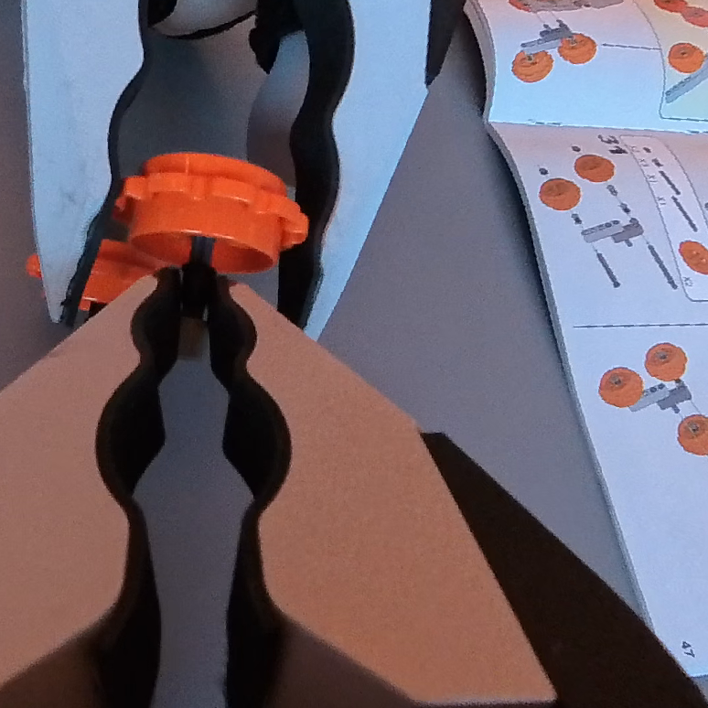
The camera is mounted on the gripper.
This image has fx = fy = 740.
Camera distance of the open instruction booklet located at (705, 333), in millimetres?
About 273 mm
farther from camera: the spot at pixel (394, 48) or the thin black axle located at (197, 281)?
The spot at pixel (394, 48)
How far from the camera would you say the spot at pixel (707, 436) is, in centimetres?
About 25.7 cm
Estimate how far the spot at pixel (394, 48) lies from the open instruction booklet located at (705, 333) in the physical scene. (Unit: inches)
About 6.5 in
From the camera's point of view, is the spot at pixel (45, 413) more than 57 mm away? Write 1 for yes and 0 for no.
1
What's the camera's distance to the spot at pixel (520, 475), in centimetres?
About 22.5 cm
